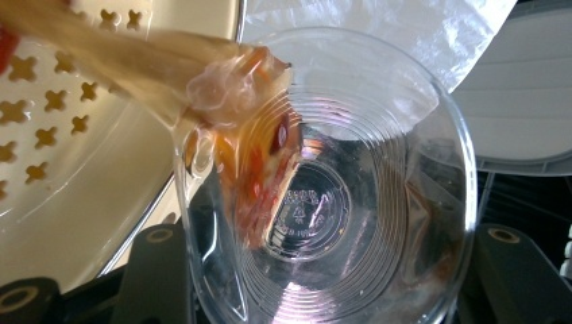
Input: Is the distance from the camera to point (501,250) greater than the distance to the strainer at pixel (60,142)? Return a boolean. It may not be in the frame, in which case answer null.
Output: False
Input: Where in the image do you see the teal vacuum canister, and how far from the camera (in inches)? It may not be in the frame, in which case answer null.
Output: null
